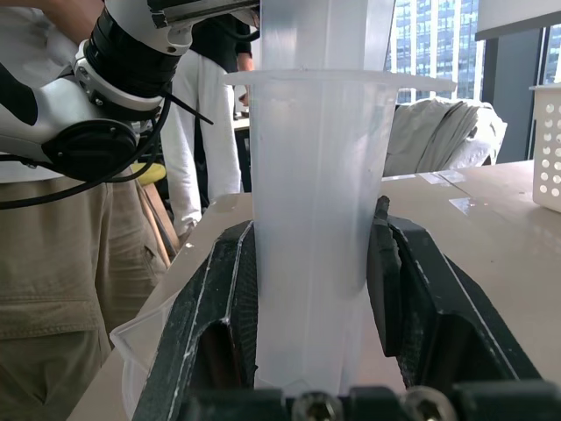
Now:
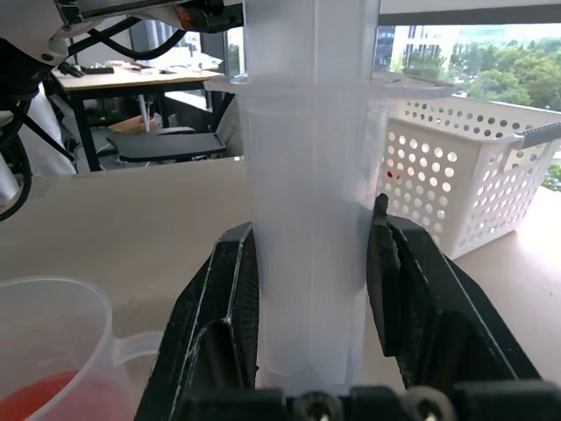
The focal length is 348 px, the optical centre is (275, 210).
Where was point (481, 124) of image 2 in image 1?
out of view
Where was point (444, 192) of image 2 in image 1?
out of view
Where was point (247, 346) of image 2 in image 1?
on the gripper
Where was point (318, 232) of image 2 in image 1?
moved
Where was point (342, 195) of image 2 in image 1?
moved
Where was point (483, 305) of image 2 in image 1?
on the gripper
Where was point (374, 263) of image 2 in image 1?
on the gripper
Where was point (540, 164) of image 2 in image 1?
out of view
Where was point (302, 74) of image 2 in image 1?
moved
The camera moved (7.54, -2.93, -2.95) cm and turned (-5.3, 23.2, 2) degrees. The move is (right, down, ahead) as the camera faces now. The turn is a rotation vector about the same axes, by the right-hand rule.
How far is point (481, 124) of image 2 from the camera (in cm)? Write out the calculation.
Same point in image 1: out of view, so can't triangulate
Depth by eye ≈ 41.8 cm
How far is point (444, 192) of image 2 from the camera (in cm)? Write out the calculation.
Same point in image 1: out of view, so can't triangulate
Depth by eye ≈ 31.5 cm
